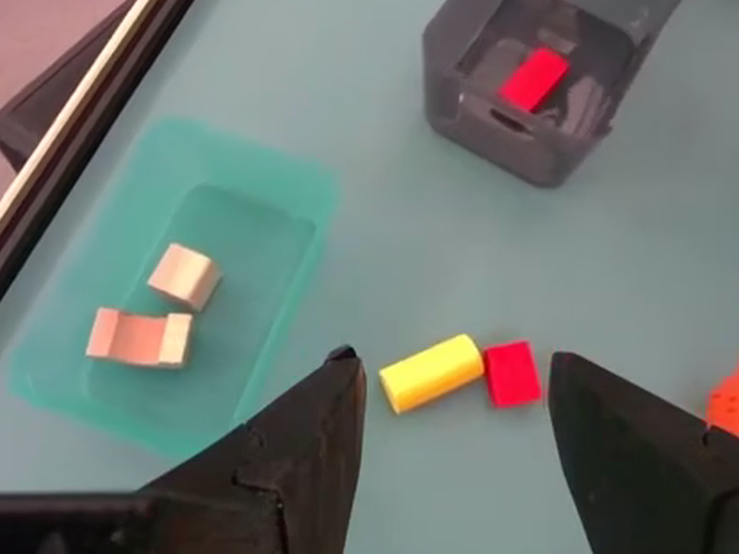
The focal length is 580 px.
Figure out if the end effector must move up or down in its own image frame to point at the yellow block near 424,376.
A. up B. down
-> B
Is the teal tray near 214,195 within a radius of 30 inches around the gripper fingertips?
A. Yes B. No
-> A
From where this photo was taken, how far away is the yellow block near 424,376?
A. 14 inches B. 23 inches
-> A
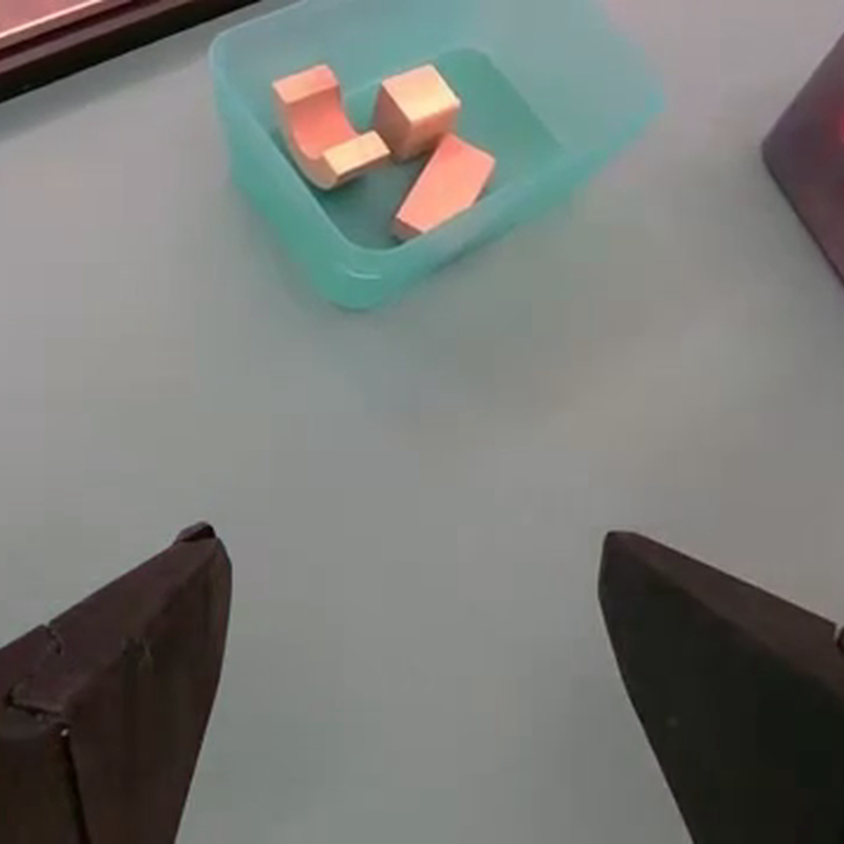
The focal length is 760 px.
Figure out if the end effector must move up or down in its own image frame to point at the teal tray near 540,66.
A. up B. down
-> A
From where this photo was taken, how far away is the teal tray?
A. 49 inches B. 23 inches C. 34 inches D. 16 inches
-> D
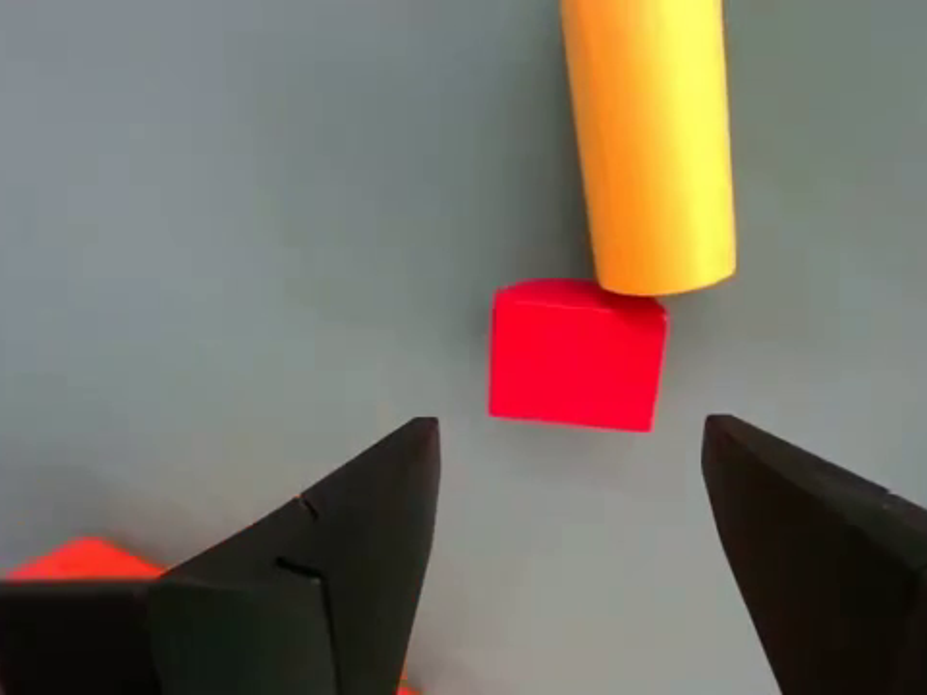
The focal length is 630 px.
Figure out if the end effector must move up or down in its own image frame to point at the yellow cylinder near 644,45.
A. down B. up
-> B
From where this photo was taken, how far away is the red block near 580,336?
A. 11 inches B. 6 inches
-> B
